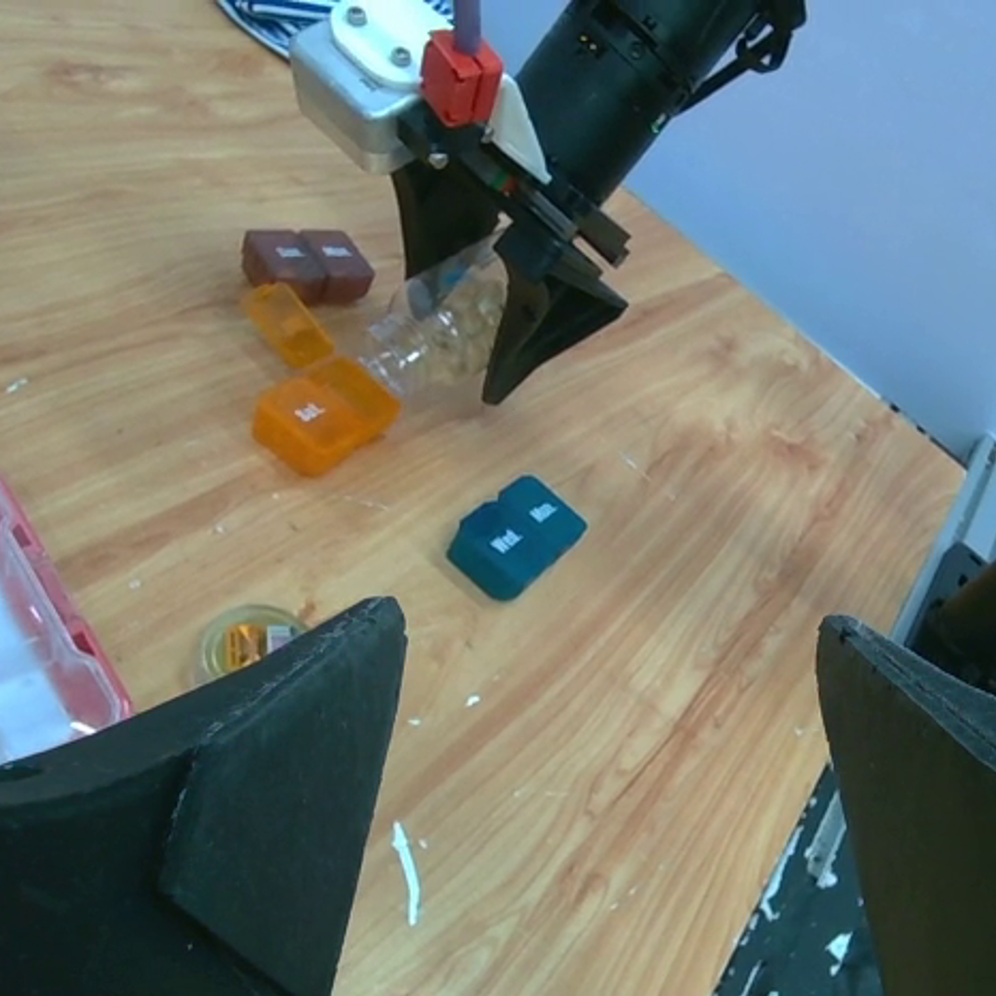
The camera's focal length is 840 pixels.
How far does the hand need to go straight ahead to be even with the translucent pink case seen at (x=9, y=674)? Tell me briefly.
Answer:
Still 4.1 centimeters.
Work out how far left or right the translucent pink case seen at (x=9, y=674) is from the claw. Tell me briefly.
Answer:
18.3 centimeters to the left, more or less.
